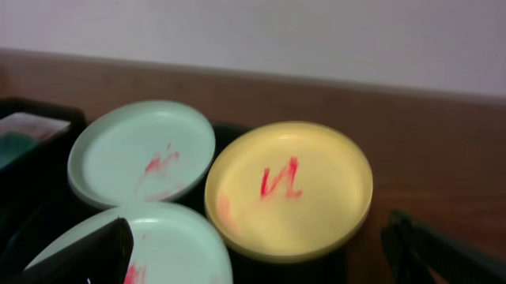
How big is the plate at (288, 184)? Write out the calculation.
True size ~ 17.7 cm
Edge pixels: (205, 192), (371, 192)
Size in the image = 371 - 205 = 166 px
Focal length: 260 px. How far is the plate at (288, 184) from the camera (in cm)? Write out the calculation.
Depth = focal length * true size / size in the image = 260 * 17.7 / 166 = 27.7 cm
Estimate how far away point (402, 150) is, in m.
0.39
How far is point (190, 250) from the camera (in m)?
0.25
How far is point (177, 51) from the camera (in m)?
0.64
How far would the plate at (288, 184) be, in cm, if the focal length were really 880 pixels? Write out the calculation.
Depth = focal length * true size / size in the image = 880 * 17.7 / 166 = 93.8 cm
